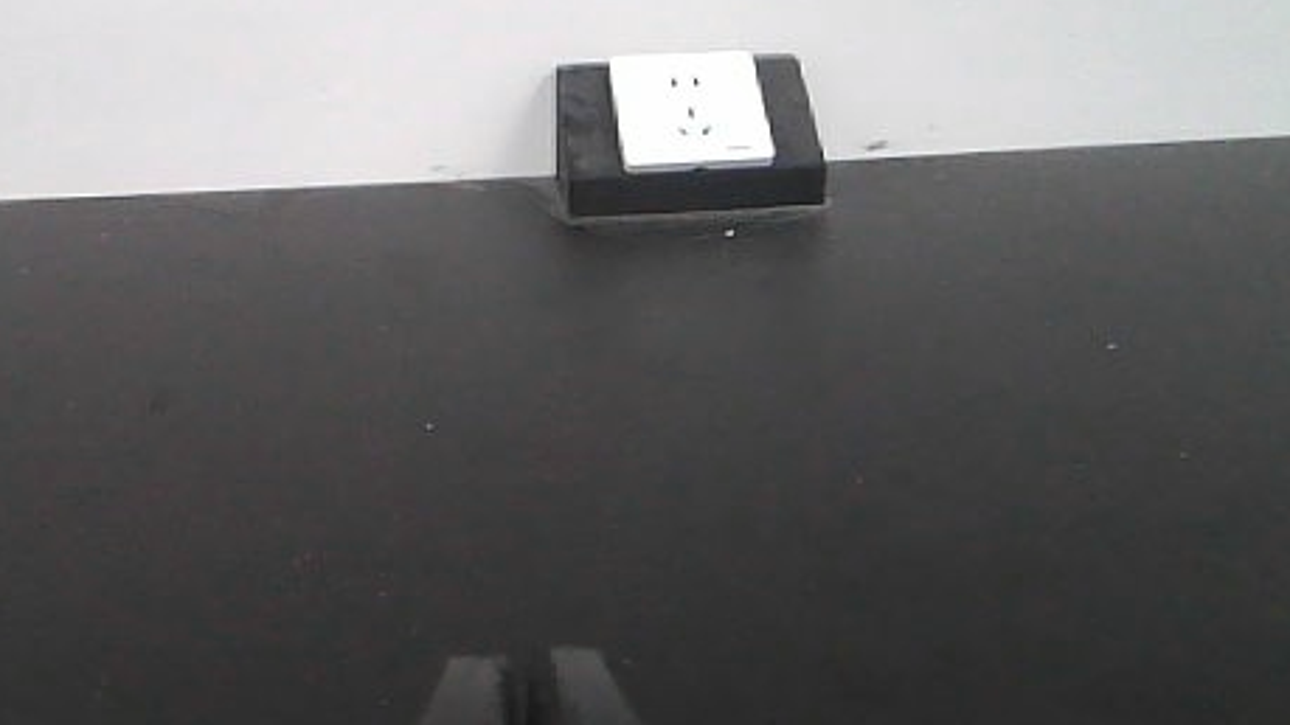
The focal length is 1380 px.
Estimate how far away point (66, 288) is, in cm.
68.1
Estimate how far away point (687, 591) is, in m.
0.420
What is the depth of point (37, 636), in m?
0.403
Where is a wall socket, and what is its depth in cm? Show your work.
Pixel: (692, 110)
Edge pixels: (616, 115), (762, 106)
Size in the image = √((762 − 616)² + (115 − 106)²) = 146 px
Physical size ≈ 8.7 cm
Distance = focal length × physical size ÷ size in the image = 1380 × 8.7 ÷ 146 = 82.2 cm
